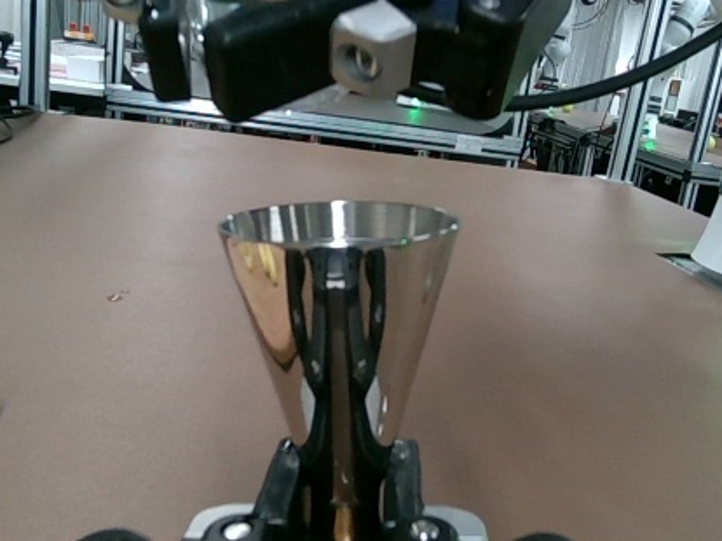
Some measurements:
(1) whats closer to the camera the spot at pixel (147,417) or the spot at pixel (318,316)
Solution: the spot at pixel (318,316)
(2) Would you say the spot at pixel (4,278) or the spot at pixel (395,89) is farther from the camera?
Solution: the spot at pixel (4,278)
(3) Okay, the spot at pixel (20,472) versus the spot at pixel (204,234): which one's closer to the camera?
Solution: the spot at pixel (20,472)
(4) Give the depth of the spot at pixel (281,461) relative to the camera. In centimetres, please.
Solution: 15.2 centimeters
